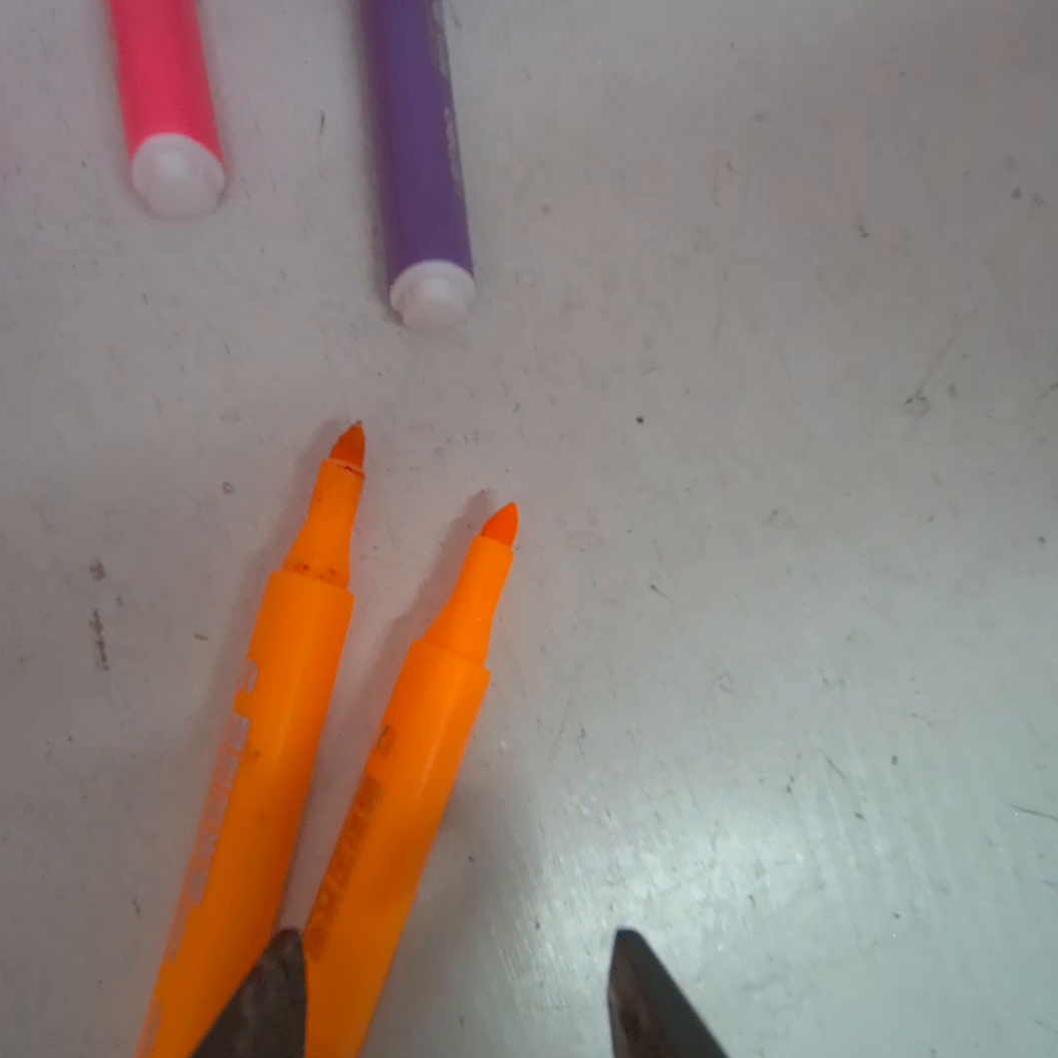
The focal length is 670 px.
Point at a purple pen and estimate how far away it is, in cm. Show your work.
Pixel: (420, 157)
Edges: (375, 167), (459, 157)
Span in pixels = sqrt((459 - 375)**2 + (167 - 157)**2) = 85 px
Real span ~ 1.5 cm
Distance from the camera = focal length * real span / span in pixels = 670 * 1.5 / 85 = 11.8 cm
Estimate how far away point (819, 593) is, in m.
0.132
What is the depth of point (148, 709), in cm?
11.5
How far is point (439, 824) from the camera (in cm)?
11.9
